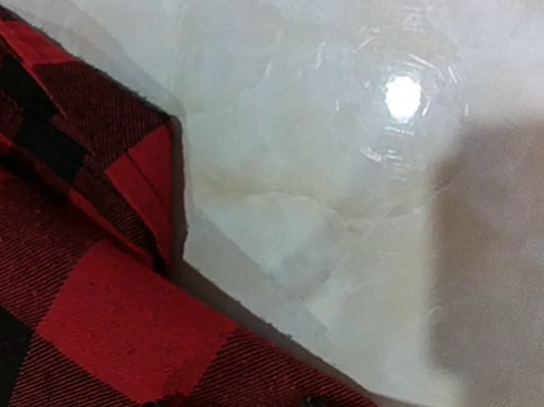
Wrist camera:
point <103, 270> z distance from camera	9.9 cm
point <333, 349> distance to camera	10.3 cm
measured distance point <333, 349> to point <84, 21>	12.5 cm
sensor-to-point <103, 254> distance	10.2 cm
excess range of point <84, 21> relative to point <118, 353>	3.2 cm
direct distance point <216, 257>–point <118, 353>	3.6 cm
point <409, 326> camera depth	9.5 cm
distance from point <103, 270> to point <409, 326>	7.3 cm
